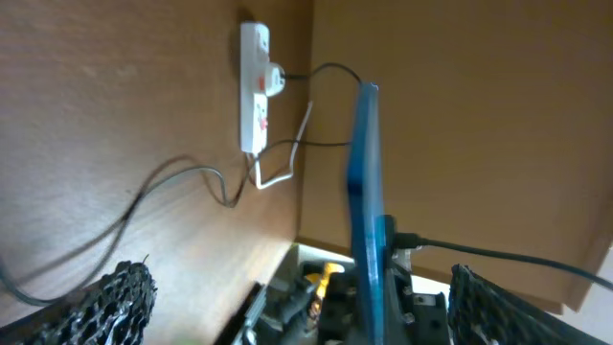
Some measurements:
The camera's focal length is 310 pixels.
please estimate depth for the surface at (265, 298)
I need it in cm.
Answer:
72.8 centimetres
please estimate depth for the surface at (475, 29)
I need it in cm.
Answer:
70.4 centimetres
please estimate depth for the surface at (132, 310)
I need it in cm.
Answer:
8.8 centimetres
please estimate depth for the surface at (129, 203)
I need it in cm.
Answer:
31.7 centimetres
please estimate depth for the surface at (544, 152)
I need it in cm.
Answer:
72.9 centimetres
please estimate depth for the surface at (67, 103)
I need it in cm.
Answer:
24.1 centimetres
